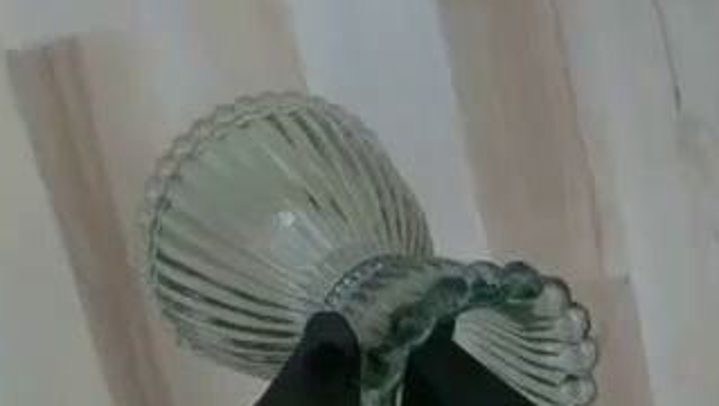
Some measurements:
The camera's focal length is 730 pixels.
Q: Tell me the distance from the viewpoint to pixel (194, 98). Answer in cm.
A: 22.8 centimeters
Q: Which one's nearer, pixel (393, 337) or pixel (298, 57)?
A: pixel (393, 337)
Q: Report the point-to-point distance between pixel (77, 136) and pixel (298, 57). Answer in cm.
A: 7.4 centimeters
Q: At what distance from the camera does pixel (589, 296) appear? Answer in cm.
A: 24.8 centimeters
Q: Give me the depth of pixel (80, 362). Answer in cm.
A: 24.0 centimeters
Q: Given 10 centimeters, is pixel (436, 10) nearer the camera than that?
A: no
